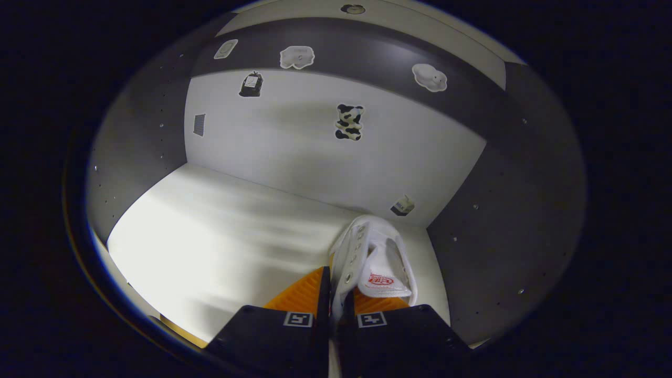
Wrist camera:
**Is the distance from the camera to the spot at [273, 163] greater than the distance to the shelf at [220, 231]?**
yes

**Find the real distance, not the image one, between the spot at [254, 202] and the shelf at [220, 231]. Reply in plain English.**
The distance from the spot at [254, 202] to the shelf at [220, 231] is 7.2 centimeters.

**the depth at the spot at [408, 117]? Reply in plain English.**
In camera coordinates, the spot at [408, 117] has a depth of 17.7 centimeters.

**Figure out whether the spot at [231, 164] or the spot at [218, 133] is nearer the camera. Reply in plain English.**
In the depth comparison of the spot at [218, 133] and the spot at [231, 164], the closer one is the spot at [218, 133].

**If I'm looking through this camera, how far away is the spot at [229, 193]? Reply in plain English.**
The range from the camera to the spot at [229, 193] is 21.8 centimeters.

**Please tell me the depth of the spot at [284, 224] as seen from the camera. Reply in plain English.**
The depth of the spot at [284, 224] is 20.6 centimeters.

